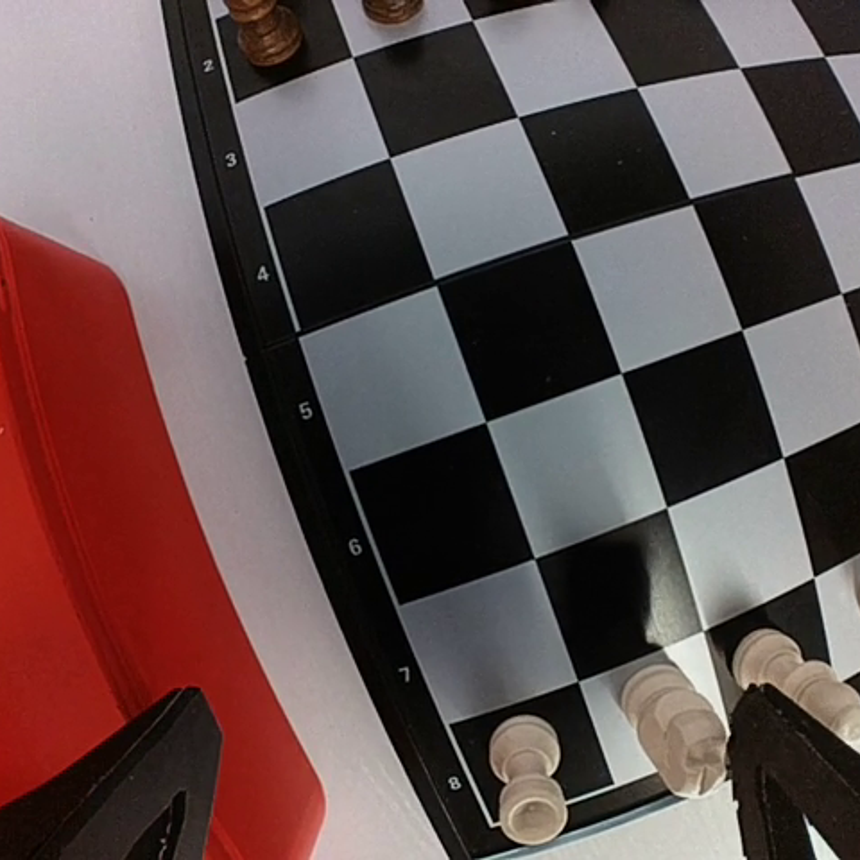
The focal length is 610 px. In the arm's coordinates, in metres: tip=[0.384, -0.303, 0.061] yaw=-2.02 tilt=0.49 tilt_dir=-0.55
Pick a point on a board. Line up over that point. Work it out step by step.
Board: at (645, 309)
Going straight down, the gripper lands at: (463, 662)
Gap right in the image ≈ 0.041 m
Gap up in the image ≈ 0.079 m
Image right, in the arm's axes = (cos(yaw), sin(yaw)) = (cos(-2.02), sin(-2.02)) = (-0.434, -0.901)
Image up, in the arm's axes = (-sin(yaw), cos(yaw)) = (0.901, -0.434)
Move = gap right × image right + gap up × image up = 0.041 × (-0.434, -0.901) + 0.079 × (0.901, -0.434) = (0.053, -0.071) m
New position = tip + move = (0.384, -0.303) + (0.053, -0.071) = (0.437, -0.374) m
Length of the move = √(0.053² + (-0.071)²) = 0.089 m
Lined up before the move (within 0.02 m)? 0.089 ≥ 0.02, so no
